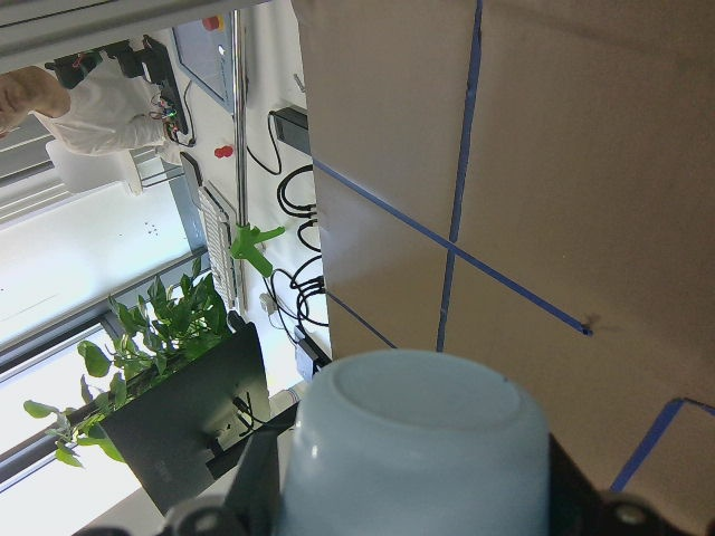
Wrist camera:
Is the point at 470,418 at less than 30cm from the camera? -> yes
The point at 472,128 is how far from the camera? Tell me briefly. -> 44.8cm, roughly.
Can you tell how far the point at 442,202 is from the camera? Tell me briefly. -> Around 52.1cm.
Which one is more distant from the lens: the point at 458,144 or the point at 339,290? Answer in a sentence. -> The point at 339,290 is the more distant one.
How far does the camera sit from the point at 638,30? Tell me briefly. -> Estimated at 31.1cm.
